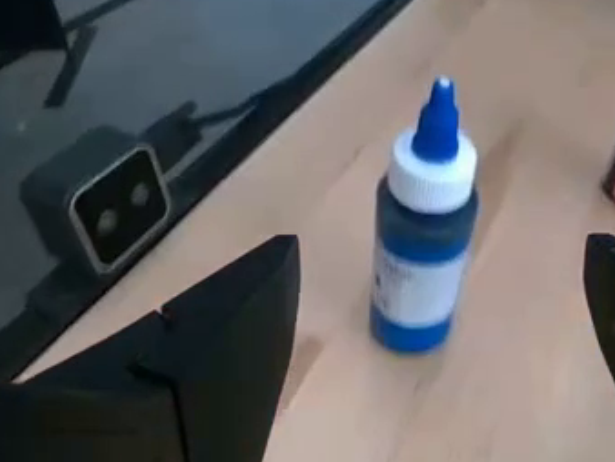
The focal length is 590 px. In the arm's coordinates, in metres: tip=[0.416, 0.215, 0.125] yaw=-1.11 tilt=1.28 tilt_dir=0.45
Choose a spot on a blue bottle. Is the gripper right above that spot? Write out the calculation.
Blue bottle: at (421, 246)
Going straight down, the gripper lands: below the image
Offset right in the image ≈ 0.002 m
Offset up in the image ≈ 0.062 m
Image right, in the arm's axes = (cos(yaw), sin(yaw)) = (cos(-1.11), sin(-1.11)) = (0.445, -0.896)
Image up, in the arm's axes = (-sin(yaw), cos(yaw)) = (0.896, 0.445)
Move = offset right × image right + offset up × image up = 0.002 × (0.445, -0.896) + 0.062 × (0.896, 0.445) = (0.056, 0.026) m
New position = tip + move = (0.416, 0.215) + (0.056, 0.026) = (0.472, 0.241) m
Distance to move = √(0.056² + 0.026²) = 0.062 m
Lined up (within 0.02 m)? 0.062 ≥ 0.02, so no
